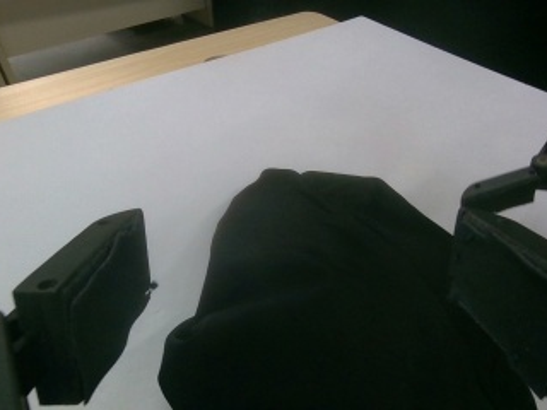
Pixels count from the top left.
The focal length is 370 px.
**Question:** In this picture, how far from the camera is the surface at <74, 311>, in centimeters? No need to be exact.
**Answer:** 6 cm

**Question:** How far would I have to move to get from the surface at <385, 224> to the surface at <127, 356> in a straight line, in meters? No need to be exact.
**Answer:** 0.17 m

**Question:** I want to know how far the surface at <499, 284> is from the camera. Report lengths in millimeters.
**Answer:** 79 mm

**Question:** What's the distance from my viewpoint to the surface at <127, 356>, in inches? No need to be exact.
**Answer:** 7 in

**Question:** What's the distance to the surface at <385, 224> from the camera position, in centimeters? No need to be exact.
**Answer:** 24 cm

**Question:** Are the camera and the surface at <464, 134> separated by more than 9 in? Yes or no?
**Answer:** yes

